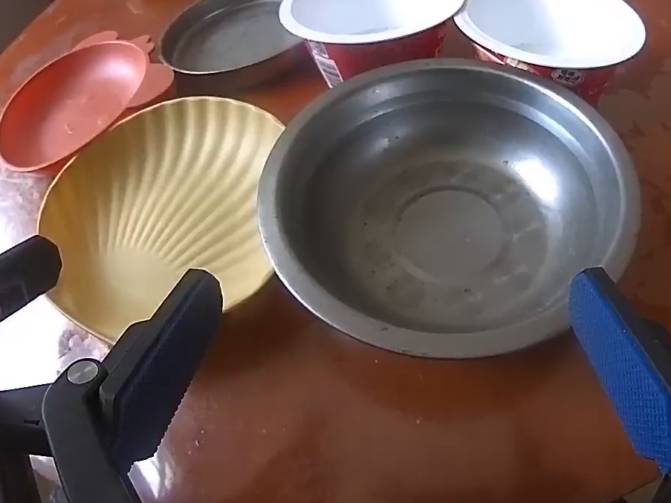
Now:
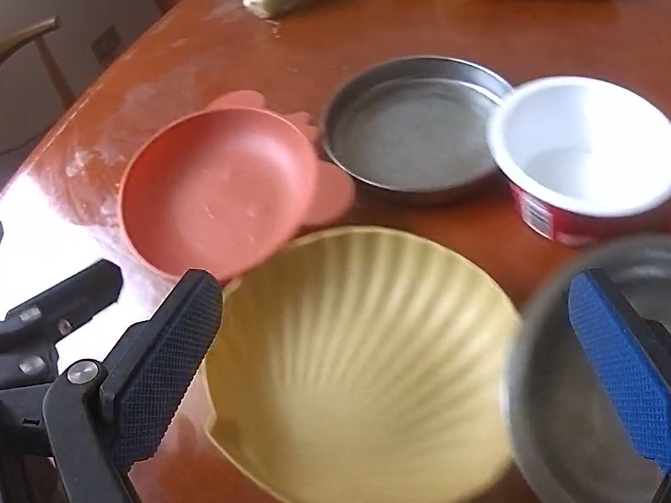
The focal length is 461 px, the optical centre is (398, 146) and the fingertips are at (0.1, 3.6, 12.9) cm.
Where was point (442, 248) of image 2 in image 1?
[235, 101]
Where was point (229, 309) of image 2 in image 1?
[66, 182]
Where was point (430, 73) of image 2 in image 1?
out of view
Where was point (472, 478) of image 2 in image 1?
[251, 284]
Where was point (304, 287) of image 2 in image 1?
[127, 158]
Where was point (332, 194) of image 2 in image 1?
[155, 83]
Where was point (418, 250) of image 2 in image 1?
[216, 106]
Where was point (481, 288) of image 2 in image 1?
[264, 126]
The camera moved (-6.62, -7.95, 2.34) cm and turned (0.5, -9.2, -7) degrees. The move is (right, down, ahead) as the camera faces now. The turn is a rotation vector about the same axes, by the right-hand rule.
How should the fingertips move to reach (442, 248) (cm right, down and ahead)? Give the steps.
Match in image 1: (235, 101)
Lens distortion: small
With the camera's turn undone = (235, 101) rotated by (-0.5, 9.2, 7) degrees = (320, 93)
Disparity in y = 93 - 248 = -155 px
Pixels from centre = 93 - 146 = -53 px
Depth = (focal length * move down - pixels from centre * move ahead) / disparity = (461 * (-7.95) - (-53) * 2.34) / (-155) = (-3664.95 - (-124.02)) / (-155) = -3540.93 / (-155) = 22.8 cm
Right of the camera: about 2.2 cm
Down from the camera: about 5.2 cm
From the fingertips = (right, down, depth) - fingertips = (2.2, 5.2, 22.8) - (0.1, 3.6, 12.9) = (2.1, 1.6, 9.9) cm
If I closed now, would that point be between the fingertips? no
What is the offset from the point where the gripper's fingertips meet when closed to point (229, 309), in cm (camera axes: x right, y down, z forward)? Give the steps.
Match in image 1: (66, 182)
Lens distortion: too large to triangulate
Depth by eye: about 20.9 cm
Right of the camera: about -8.5 cm
Down from the camera: about 8.2 cm
From the fingertips = (right, down, depth) - fingertips = (-8.5, 8.2, 20.9) - (0.1, 3.6, 12.9) = (-8.6, 4.6, 8.0) cm
If I closed now, would that point be between the fingertips? no
